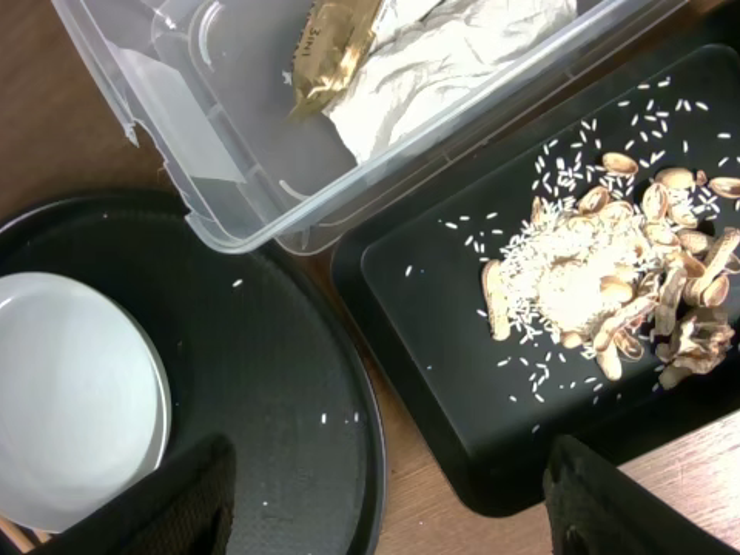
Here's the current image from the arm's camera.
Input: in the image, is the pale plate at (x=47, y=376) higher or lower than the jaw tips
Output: higher
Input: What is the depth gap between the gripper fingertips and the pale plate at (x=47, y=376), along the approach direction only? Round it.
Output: around 23 cm
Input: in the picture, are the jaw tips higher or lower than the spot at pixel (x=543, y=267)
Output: lower
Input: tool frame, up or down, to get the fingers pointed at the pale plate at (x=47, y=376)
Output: down
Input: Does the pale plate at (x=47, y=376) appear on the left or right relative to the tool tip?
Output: left
